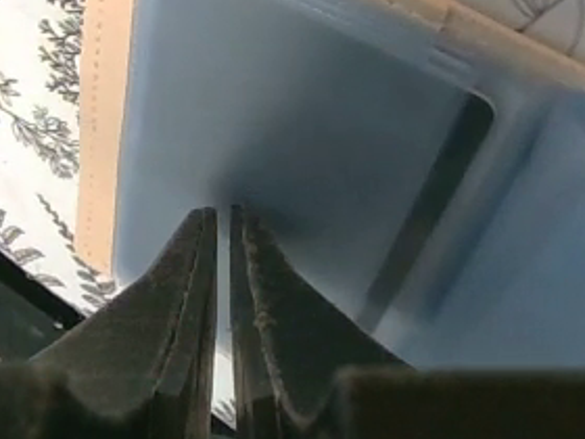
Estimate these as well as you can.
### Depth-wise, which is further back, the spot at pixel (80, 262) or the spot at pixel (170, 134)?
The spot at pixel (80, 262) sits farther back.

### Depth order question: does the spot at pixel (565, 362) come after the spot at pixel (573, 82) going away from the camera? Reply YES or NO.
YES

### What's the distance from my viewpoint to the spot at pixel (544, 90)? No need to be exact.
Roughly 11 cm.

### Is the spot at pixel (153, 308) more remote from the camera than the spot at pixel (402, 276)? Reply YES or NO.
NO

